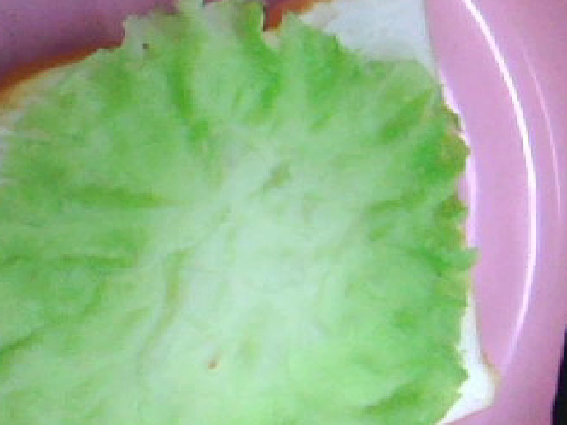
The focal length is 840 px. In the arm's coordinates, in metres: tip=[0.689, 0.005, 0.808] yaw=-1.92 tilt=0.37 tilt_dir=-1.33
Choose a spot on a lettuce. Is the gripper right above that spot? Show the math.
Lettuce: pixel (205, 320)
Going straight down, the gripper lands at: (135, 280)
Error right in the picture ≈ 0.014 m
Error up in the picture ≈ -0.010 m
Picture right, in the arm's axes = (cos(yaw), sin(yaw)) = (cos(-1.92), sin(-1.92)) = (-0.342, -0.940)
Picture up, in the arm's axes = (-sin(yaw), cos(yaw)) = (0.940, -0.342)
Move = error right × picture right + error up × picture up = 0.014 × (-0.342, -0.940) + (-0.010) × (0.940, -0.342) = (-0.014, -0.010) m
New position = tip + move = (0.689, 0.005) + (-0.014, -0.010) = (0.675, -0.005) m
Length of the move = √((-0.014)² + (-0.010)²) = 0.017 m
Lined up (within 0.02 m)? 0.017 < 0.02, so yes
